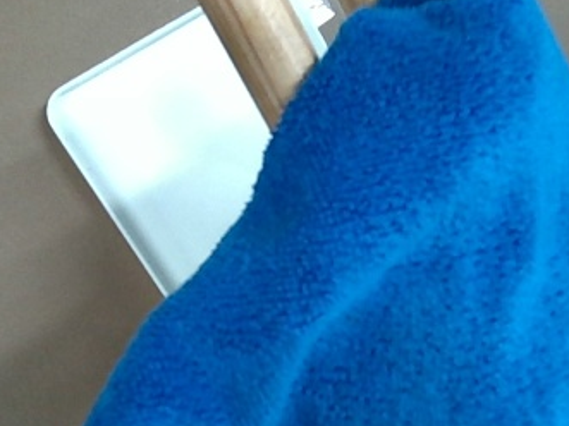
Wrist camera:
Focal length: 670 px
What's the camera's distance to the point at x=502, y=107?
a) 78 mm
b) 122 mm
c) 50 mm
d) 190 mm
b
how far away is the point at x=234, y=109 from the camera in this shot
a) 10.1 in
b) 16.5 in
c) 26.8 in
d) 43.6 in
a
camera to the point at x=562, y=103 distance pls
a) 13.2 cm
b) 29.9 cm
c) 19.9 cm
a
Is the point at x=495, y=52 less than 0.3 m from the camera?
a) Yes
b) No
a
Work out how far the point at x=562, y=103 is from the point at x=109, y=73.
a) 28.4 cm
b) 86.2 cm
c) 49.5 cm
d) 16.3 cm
d
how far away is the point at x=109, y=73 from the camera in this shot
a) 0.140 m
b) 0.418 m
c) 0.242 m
c
